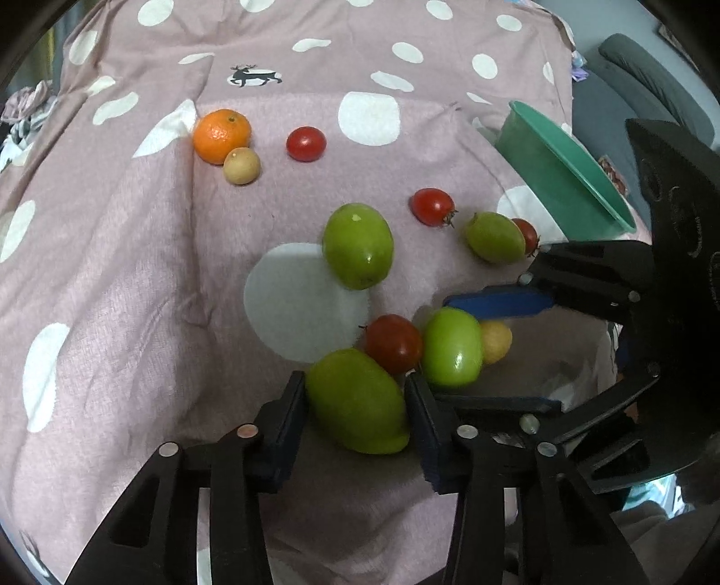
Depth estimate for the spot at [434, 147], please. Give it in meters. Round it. Approximately 0.23 m.
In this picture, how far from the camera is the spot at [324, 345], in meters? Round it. It's 0.14 m away.
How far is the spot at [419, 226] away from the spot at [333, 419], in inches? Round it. Looks like 6 in.
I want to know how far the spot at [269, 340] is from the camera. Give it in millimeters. 128 mm.
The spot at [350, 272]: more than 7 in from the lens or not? nope
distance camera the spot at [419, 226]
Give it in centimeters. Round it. I'd estimate 19 cm.
